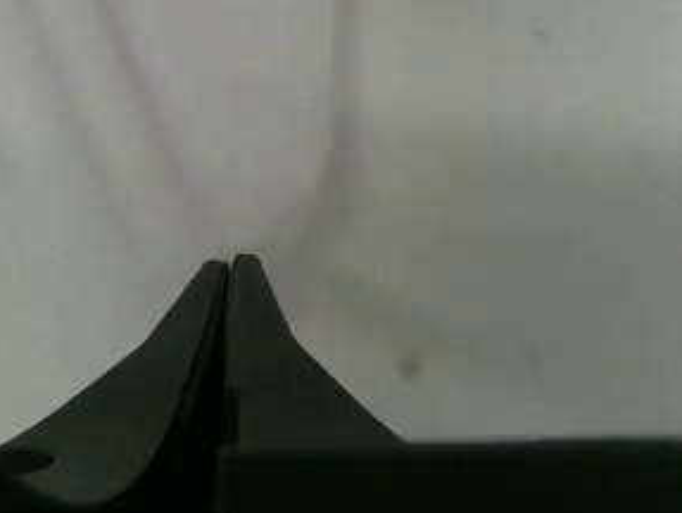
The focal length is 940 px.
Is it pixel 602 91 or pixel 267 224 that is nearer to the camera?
pixel 602 91

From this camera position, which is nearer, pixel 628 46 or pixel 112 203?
pixel 628 46

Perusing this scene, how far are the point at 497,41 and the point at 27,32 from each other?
0.12 meters

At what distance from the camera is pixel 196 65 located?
0.666 ft

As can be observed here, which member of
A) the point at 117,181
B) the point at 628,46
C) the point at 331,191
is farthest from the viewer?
the point at 117,181

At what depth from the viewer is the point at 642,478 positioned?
0.04m

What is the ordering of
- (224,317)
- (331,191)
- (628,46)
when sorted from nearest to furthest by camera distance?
(224,317), (628,46), (331,191)

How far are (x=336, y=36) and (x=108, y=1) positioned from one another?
0.06 m

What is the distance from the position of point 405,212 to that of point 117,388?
10.4cm

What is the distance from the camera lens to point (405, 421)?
7.78 inches

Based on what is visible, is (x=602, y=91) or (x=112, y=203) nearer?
(x=602, y=91)

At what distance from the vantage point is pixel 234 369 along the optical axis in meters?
0.10

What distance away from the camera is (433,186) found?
0.19 meters

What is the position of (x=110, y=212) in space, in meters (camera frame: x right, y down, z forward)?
(-0.055, -0.010, 0.219)

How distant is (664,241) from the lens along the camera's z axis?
0.17 metres

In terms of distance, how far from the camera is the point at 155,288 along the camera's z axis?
0.711 feet

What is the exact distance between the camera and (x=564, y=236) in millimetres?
178

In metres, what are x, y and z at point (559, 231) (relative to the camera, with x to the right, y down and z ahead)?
(0.040, -0.005, 0.178)

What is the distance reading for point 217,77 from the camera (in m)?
0.20

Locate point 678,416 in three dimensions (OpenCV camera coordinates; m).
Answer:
(0.060, 0.028, 0.176)

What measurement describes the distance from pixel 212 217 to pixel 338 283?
33mm

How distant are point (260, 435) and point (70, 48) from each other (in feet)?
0.53

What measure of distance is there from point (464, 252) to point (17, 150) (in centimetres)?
11.5
